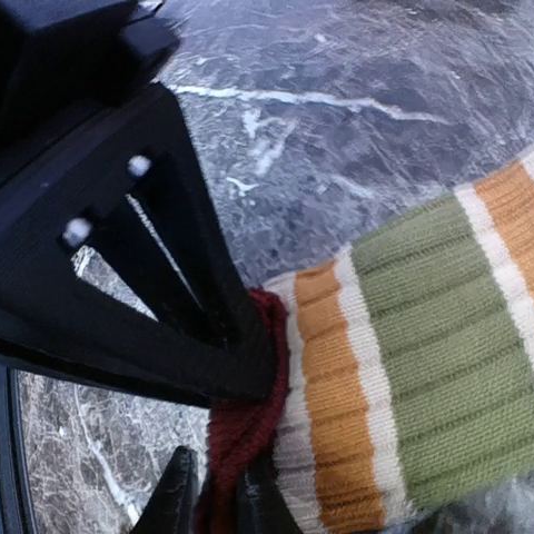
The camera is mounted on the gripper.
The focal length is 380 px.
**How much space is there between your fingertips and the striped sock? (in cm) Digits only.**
6.3

